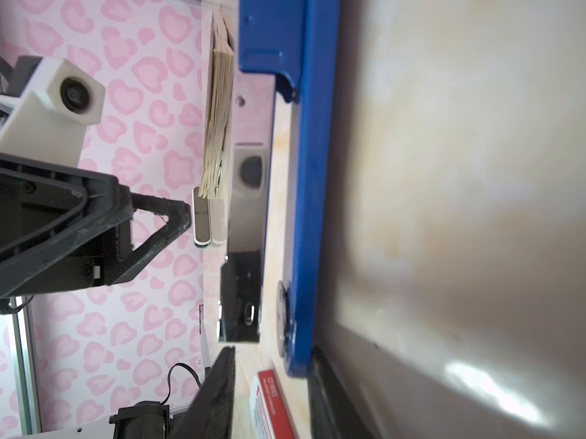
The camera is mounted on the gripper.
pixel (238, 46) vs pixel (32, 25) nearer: Pixel (238, 46)
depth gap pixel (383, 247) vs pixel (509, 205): 26 millimeters
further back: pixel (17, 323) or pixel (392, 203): Pixel (17, 323)
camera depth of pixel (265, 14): 73 millimeters
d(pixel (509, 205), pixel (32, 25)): 784 millimeters
